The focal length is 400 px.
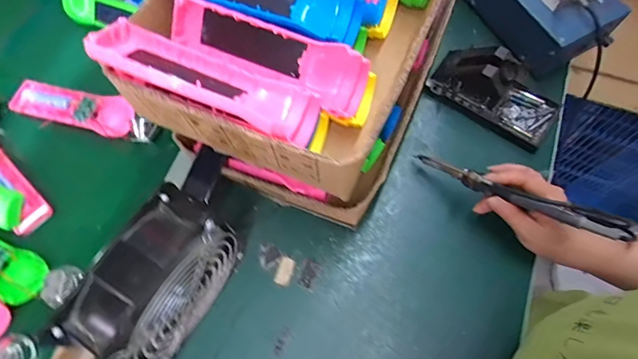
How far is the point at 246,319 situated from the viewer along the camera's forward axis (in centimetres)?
43.2

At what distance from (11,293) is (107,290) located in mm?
222

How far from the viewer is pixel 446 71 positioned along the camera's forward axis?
49.5cm

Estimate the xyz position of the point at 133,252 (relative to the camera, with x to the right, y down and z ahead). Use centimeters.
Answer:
(-14.0, 5.5, 30.9)

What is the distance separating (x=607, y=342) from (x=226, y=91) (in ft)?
1.069

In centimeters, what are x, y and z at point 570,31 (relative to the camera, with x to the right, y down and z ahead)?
(29.3, -17.2, 46.1)

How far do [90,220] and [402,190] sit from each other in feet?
1.264

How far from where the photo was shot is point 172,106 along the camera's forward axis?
0.974 ft

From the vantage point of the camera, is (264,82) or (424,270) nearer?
(264,82)

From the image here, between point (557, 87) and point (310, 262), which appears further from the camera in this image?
point (557, 87)

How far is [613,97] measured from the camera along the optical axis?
2.313 feet

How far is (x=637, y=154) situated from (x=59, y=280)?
109.7cm

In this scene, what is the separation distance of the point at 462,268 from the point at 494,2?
346 millimetres

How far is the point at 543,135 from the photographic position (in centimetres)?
48.7

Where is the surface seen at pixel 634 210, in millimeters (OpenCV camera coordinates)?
(840, 82, 1051)

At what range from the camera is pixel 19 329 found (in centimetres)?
43.2

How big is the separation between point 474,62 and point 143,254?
0.409m

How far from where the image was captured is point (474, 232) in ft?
1.588

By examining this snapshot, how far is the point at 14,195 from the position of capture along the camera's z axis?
45.7 cm

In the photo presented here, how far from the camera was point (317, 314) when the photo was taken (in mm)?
432

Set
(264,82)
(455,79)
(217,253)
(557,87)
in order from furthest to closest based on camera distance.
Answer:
(557,87)
(455,79)
(217,253)
(264,82)

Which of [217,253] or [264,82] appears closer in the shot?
[264,82]

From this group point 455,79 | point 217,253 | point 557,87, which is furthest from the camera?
point 557,87
